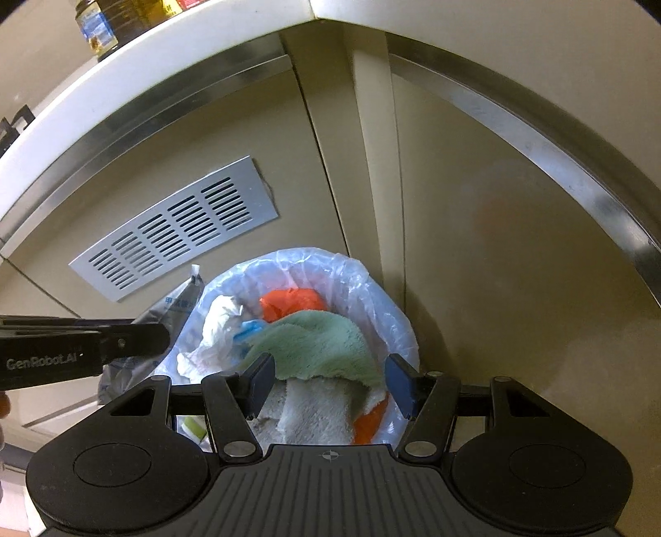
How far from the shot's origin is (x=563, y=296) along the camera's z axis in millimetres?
97

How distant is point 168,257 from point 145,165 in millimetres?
110

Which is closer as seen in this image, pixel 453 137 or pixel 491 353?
pixel 453 137

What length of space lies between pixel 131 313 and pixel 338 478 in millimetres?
378

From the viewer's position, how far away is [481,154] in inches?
4.55

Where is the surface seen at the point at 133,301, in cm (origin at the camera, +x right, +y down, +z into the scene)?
(-23.2, 2.1, 32.2)

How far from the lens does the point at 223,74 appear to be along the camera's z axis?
181 mm

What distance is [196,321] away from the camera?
0.30 metres

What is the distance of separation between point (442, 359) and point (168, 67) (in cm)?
36.1

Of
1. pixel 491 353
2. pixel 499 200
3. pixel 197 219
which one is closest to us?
pixel 499 200

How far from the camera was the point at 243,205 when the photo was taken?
0.28 metres

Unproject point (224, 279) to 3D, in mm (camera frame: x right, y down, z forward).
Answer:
(-105, -5, 311)

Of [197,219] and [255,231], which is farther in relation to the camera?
[255,231]

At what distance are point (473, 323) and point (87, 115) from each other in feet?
1.03

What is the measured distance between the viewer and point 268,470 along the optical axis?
0.165ft

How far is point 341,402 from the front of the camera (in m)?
0.20

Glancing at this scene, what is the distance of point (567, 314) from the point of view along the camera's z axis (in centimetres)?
9.7
